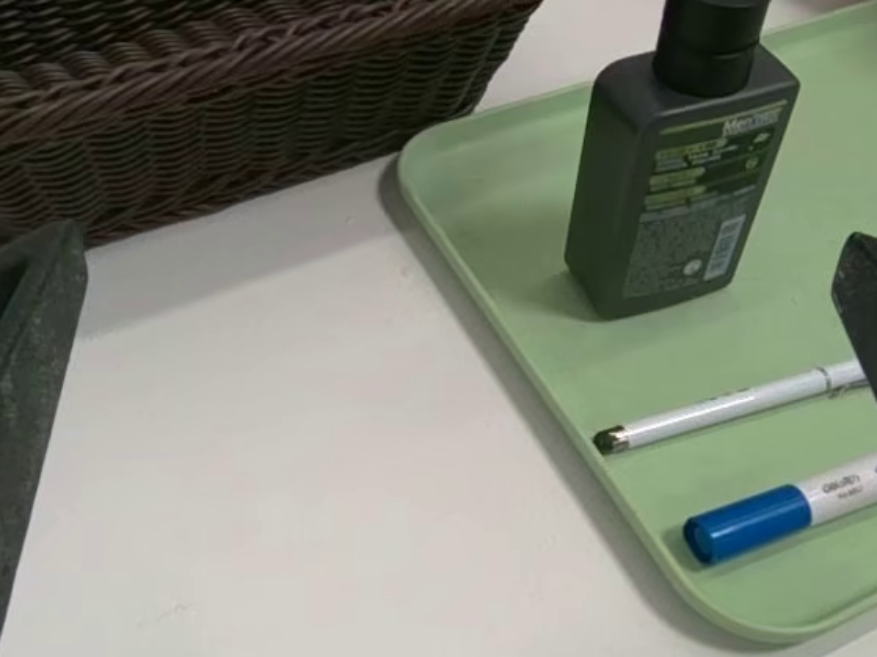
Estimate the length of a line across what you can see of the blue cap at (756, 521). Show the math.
Actual size ≈ 4.1 cm
Edge pixels: (688, 545), (806, 504)
Apparent size = sqrt((806 - 688)^2 + (545 - 504)^2) = 125 px
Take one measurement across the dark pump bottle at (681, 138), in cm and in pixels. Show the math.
Actual size ≈ 6.8 cm
Edge pixels: (586, 121), (775, 155)
Apparent size = sqrt((775 - 586)^2 + (155 - 121)^2) = 192 px
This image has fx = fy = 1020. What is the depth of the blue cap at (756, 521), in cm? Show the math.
Distance from the camera = focal length * actual size / apparent size = 1020 * 4.1 / 125 = 33.5 cm
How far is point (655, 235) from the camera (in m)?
0.365
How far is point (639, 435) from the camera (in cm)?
35.2
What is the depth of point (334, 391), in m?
0.378
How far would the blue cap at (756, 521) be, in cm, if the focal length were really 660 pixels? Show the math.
Distance from the camera = focal length * actual size / apparent size = 660 * 4.1 / 125 = 21.6 cm
